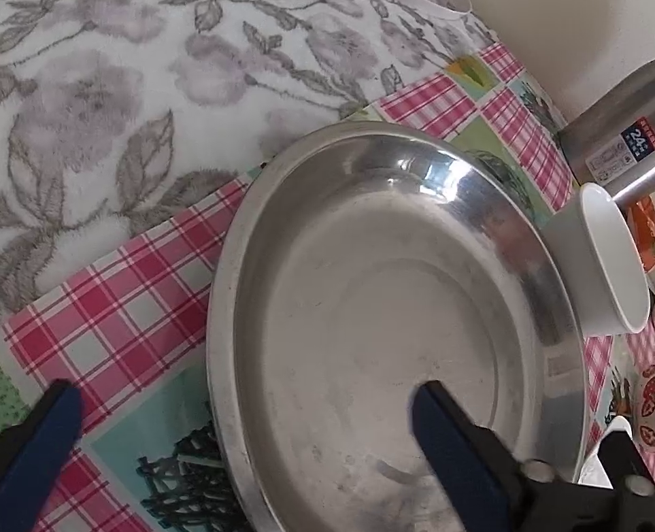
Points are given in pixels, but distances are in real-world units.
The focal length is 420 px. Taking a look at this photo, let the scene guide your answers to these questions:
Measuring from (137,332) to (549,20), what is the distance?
63.5 cm

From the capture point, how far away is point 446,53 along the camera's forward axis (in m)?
0.370

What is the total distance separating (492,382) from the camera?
219mm

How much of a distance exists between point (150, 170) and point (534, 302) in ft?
0.767

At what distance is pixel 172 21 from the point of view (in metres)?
0.209

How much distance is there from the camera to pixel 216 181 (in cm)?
17.9

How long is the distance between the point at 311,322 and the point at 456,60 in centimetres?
32.8

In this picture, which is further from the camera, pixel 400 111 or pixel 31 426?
pixel 400 111

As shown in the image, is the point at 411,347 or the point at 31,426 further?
the point at 411,347

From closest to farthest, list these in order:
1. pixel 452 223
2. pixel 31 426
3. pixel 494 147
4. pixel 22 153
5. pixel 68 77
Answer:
pixel 31 426 < pixel 22 153 < pixel 68 77 < pixel 452 223 < pixel 494 147

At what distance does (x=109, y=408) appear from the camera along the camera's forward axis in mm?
119

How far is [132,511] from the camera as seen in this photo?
109 millimetres

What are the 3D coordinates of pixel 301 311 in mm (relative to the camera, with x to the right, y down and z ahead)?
(-11, 19, 174)

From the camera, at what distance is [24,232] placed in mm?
128

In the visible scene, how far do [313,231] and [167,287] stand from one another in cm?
7.4

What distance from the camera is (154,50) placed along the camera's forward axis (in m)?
0.193

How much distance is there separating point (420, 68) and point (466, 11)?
207 mm

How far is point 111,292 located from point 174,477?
0.228ft

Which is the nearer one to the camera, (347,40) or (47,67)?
(47,67)

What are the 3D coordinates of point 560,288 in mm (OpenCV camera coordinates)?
(152, 14, 240)

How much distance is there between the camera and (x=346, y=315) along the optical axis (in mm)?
185

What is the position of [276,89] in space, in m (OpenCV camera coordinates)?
(-0.026, -0.101, 0.223)

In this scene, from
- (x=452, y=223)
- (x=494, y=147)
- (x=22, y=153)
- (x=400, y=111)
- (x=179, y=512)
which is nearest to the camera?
(x=179, y=512)
